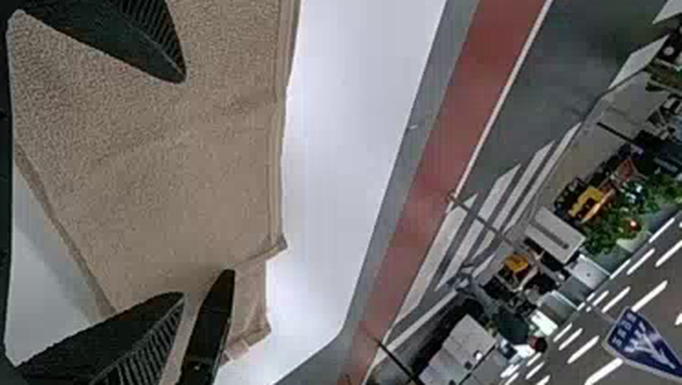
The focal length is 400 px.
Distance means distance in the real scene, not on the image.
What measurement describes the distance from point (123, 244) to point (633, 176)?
46.829ft

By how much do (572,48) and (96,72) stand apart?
4.094 m

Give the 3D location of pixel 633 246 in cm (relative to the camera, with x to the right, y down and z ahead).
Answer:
(912.1, 169.2, 1220.7)

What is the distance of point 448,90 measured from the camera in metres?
2.306

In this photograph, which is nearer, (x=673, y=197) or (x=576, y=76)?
(x=576, y=76)

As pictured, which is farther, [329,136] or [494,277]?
[494,277]

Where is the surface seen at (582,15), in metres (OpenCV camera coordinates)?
(1.927, -1.416, 3.108)

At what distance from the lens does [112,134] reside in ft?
0.812

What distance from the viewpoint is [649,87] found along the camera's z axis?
741.7 centimetres

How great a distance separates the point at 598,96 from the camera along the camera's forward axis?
221.48 inches

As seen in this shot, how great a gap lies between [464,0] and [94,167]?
1.984 meters

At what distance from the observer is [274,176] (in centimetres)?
37.3

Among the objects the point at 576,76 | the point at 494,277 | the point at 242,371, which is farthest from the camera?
the point at 494,277

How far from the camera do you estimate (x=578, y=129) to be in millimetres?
6003

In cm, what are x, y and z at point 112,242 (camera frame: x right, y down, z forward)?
(-17.0, 3.8, 29.5)

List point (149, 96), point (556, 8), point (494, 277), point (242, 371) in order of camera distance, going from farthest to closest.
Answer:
point (494, 277) > point (556, 8) > point (242, 371) > point (149, 96)

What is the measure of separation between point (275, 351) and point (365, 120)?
439mm

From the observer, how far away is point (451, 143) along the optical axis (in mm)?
2855

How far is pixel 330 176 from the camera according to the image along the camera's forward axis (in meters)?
0.458

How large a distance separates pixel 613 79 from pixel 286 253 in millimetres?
6656

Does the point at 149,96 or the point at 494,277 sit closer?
the point at 149,96

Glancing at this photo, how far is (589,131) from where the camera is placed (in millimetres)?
6095

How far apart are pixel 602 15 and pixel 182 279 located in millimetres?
4311
